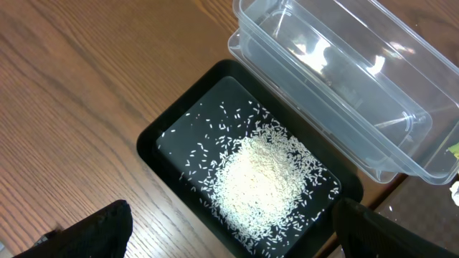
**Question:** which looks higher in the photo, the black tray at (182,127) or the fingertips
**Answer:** The black tray at (182,127).

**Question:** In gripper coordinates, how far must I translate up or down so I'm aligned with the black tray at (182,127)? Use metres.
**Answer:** 0.077 metres down.

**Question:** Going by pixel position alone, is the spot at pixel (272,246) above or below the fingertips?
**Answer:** Below.

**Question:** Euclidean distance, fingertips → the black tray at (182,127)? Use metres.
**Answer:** 0.262 metres.

